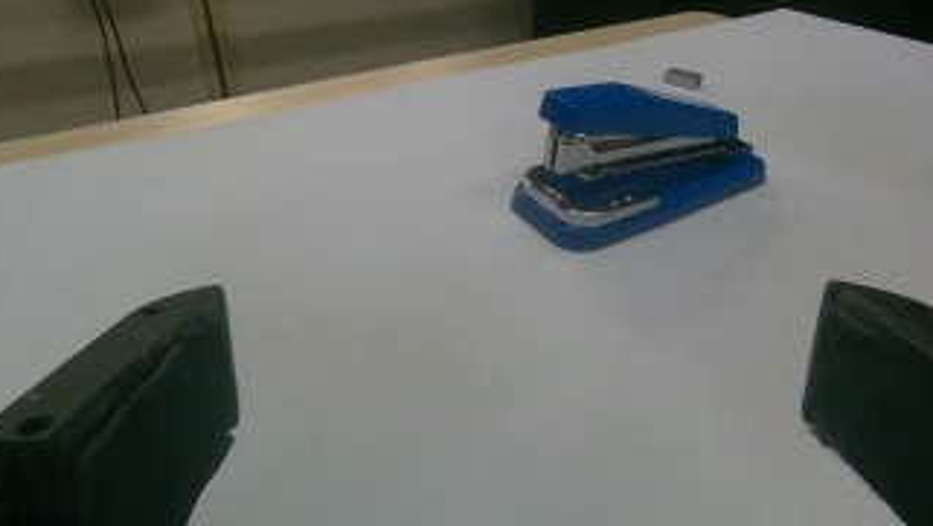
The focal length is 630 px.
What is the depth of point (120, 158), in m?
0.352
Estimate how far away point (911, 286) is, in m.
0.261
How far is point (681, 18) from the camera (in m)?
0.663
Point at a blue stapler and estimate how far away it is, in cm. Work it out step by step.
Location: (646, 158)
Endpoints: (516, 193), (724, 110)
Span in pixels = √((724 - 516)² + (193 - 110)²) = 224 px
Actual span ≈ 11.0 cm
Depth = focal length × actual span / span in pixels = 630 × 11.0 / 224 = 30.9 cm
